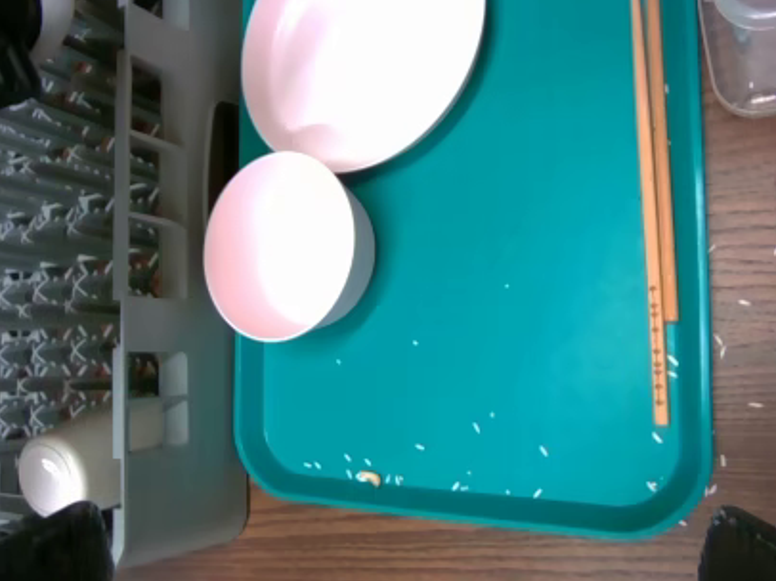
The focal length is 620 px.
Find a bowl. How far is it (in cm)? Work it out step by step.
Position in the image: (289, 230)
Edge pixels: (221, 314), (345, 190)
Apparent size = √((345 − 221)² + (314 − 190)²) = 175 px
Physical size ≈ 11.5 cm
Depth = focal length × physical size / apparent size = 620 × 11.5 / 175 = 40.7 cm
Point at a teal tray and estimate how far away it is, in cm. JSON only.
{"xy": [480, 367], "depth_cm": 37.1}
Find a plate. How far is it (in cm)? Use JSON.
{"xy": [362, 35], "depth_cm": 42.2}
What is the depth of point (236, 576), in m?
0.45
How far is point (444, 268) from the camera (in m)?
0.39
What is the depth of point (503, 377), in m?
0.36
